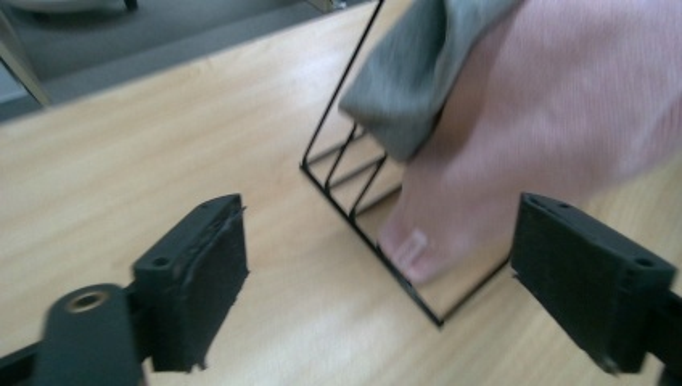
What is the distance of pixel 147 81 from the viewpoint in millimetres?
341

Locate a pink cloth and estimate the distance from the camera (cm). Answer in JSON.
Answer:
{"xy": [549, 105], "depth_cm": 12.7}

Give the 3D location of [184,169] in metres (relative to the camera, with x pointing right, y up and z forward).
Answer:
(-0.127, 0.019, 0.280)

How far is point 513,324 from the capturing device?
225 mm

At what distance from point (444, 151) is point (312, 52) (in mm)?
272

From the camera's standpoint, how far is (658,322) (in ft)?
0.205

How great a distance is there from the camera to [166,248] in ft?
0.221

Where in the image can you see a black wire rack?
(362, 214)

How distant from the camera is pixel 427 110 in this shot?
0.510 ft

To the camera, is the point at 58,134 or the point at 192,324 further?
the point at 58,134

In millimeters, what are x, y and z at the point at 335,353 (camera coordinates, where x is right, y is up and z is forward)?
(-4, -96, 208)

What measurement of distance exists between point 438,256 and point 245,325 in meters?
0.124

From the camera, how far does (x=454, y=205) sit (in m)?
0.173

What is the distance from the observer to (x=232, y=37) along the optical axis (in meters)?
1.409

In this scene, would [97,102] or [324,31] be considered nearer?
[97,102]

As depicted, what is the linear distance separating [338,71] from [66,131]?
255 mm

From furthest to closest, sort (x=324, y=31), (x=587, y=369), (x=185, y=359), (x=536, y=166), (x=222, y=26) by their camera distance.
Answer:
(x=222, y=26) > (x=324, y=31) > (x=587, y=369) > (x=536, y=166) > (x=185, y=359)

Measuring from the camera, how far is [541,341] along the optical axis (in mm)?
220

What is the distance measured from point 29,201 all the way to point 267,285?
0.189 m

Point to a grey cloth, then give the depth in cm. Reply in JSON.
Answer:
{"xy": [419, 73], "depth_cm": 15.7}
